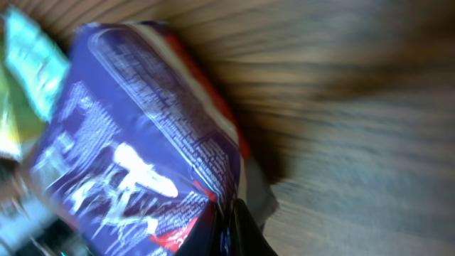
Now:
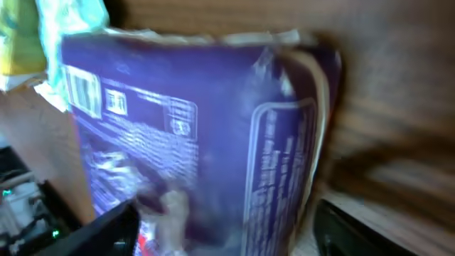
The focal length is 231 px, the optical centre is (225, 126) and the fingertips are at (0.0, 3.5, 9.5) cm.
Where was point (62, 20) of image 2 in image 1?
[38, 83]
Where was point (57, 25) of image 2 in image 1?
[36, 86]
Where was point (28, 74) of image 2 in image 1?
[34, 136]
